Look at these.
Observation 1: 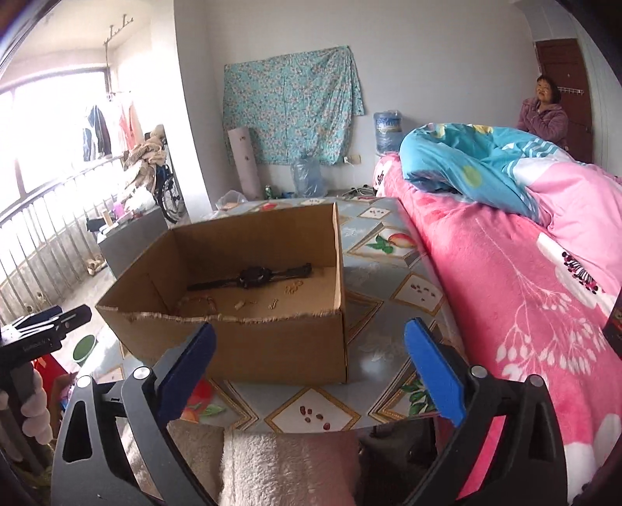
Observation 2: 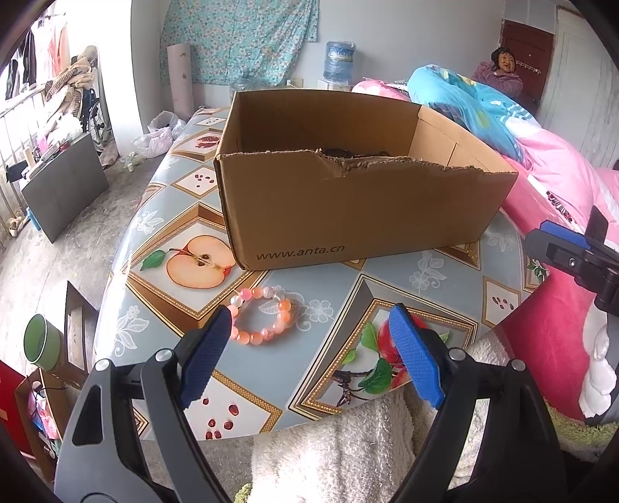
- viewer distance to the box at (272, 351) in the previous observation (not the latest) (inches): 7.5
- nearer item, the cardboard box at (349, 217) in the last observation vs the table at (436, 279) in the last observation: cardboard box
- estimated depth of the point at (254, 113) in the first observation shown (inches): 77.5
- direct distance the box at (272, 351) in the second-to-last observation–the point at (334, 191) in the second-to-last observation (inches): 87.1
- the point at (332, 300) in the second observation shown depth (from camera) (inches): 7.8
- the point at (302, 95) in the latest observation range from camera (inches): 11.4
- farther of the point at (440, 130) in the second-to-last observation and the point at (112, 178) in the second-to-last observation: point at (112, 178) in the second-to-last observation
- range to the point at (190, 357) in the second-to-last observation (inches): 3.2
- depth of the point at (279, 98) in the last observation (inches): 11.3
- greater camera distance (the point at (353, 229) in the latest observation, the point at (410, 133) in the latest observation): point at (410, 133) in the latest observation
